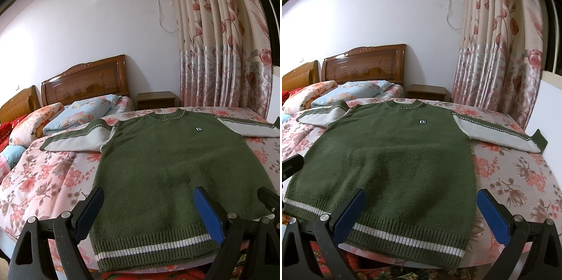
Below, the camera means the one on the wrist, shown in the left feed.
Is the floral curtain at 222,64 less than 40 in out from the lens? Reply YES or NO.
YES.
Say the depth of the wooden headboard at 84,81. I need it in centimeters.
165.6 cm.
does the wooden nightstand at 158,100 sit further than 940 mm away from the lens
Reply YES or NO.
YES.
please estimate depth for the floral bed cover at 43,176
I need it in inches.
12.6 in.
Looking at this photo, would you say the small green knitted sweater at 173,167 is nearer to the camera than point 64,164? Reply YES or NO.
YES.
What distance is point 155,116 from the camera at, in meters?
0.506 m.
